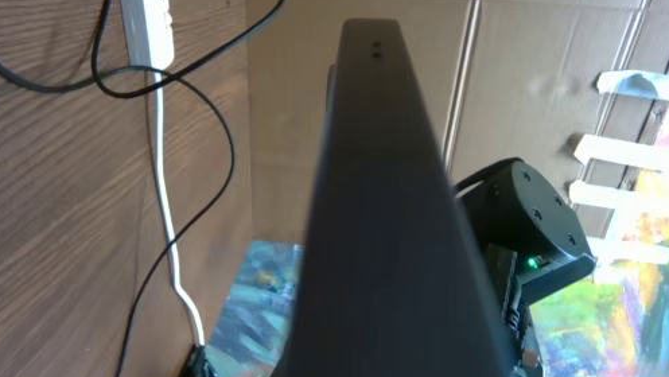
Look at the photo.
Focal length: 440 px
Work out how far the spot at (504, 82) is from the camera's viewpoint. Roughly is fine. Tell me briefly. The estimated depth of the spot at (504, 82) from the camera is 89 centimetres.
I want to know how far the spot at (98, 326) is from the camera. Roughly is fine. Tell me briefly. From where the picture was taken, the spot at (98, 326) is about 43 centimetres away.
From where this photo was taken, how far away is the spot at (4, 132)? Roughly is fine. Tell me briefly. The spot at (4, 132) lies at roughly 30 centimetres from the camera.
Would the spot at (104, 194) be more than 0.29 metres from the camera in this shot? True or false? true
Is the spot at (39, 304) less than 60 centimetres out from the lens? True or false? true
